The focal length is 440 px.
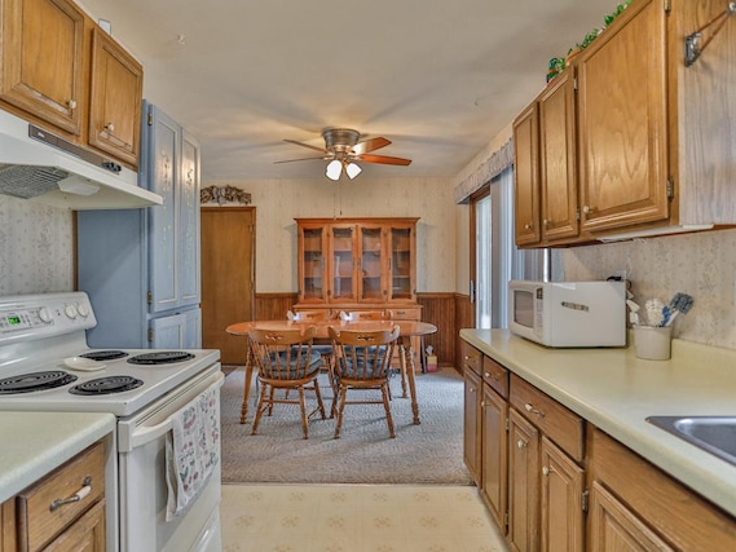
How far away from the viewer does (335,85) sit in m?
2.62

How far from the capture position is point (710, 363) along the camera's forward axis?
1488 millimetres

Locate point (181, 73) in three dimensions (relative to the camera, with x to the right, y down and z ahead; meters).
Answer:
(-1.04, -1.13, 2.41)

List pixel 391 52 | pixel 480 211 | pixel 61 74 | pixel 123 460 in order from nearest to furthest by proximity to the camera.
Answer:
pixel 123 460, pixel 61 74, pixel 391 52, pixel 480 211

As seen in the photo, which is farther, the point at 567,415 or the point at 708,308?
the point at 708,308

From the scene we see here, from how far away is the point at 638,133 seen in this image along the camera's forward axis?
4.46 ft

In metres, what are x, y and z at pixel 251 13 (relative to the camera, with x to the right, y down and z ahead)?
(-0.50, -1.13, 1.87)

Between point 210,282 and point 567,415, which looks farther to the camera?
point 210,282

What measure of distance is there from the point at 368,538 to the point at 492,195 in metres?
2.73

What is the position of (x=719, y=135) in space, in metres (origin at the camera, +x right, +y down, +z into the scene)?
(0.94, -0.38, 1.21)

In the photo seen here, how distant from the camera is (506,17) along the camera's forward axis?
194 cm

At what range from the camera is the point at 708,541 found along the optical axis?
0.76m

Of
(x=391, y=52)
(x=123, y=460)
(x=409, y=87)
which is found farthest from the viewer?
(x=409, y=87)

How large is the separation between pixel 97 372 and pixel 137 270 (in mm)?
571

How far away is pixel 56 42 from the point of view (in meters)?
1.30

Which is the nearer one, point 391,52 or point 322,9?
point 322,9

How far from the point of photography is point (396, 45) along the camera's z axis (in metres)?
2.17

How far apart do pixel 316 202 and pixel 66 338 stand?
372 centimetres

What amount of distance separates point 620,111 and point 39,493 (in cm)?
183

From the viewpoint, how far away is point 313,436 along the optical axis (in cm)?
304

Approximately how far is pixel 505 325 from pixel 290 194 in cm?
296

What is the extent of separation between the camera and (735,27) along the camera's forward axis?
1.20 m

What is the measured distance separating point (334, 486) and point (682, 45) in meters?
2.39
